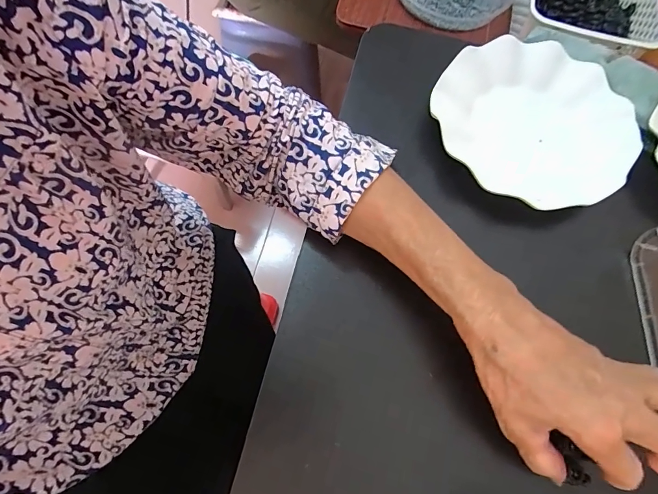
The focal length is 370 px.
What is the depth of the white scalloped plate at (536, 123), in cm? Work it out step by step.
Edges: (430, 113), (635, 113)
True span ~ 19.8 cm
Span in pixels = 635 - 430 = 205 px
Distance from the camera = focal length * true span / span in pixels = 370 * 19.8 / 205 = 35.7 cm
